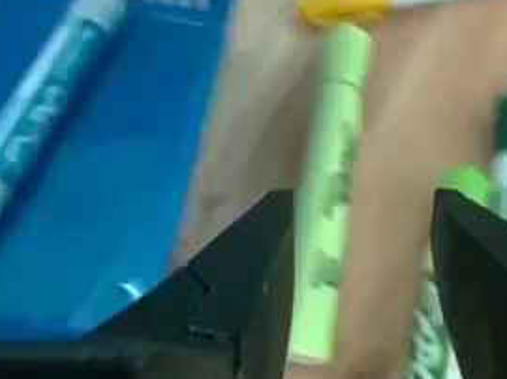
Judging by the image, how wide do you think the green marker located at 322,196 is? Tell me briefly.
Around 0.018 meters across.
Please estimate how far the yellow-capped marker located at 348,2 lies from the green marker located at 322,196. Tell me briefly.
About 0.086 meters apart.
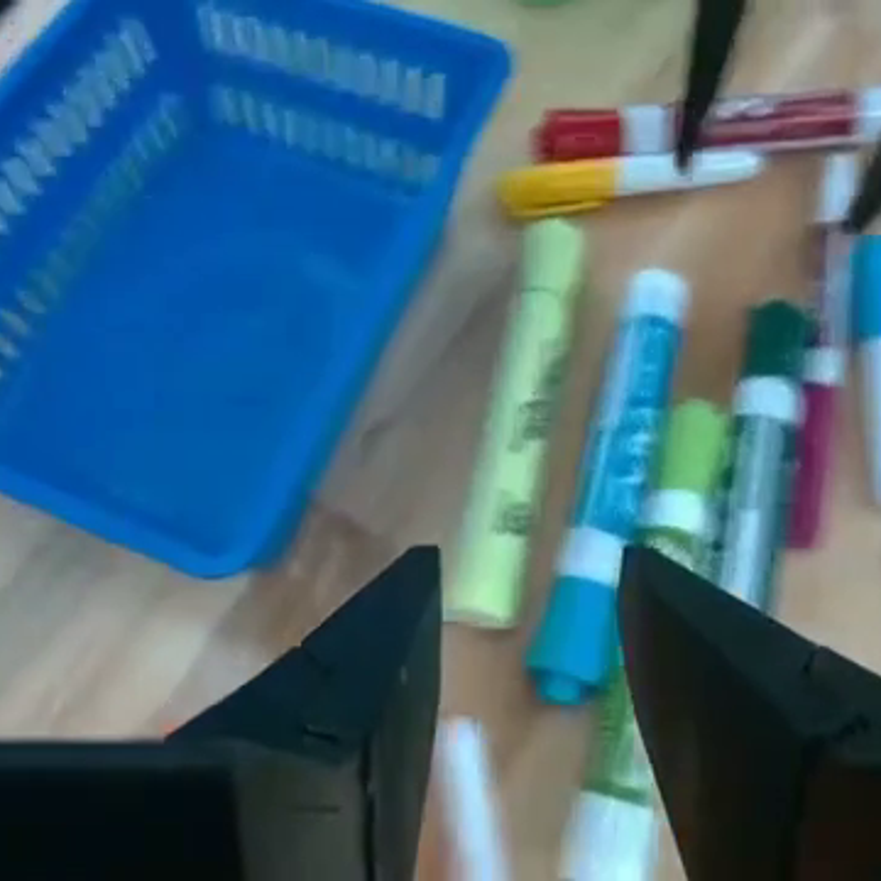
Please estimate how far the pink-capped marker located at 825,258 lies from the blue basket located at 96,321. Tell me briefly.
About 0.222 meters apart.
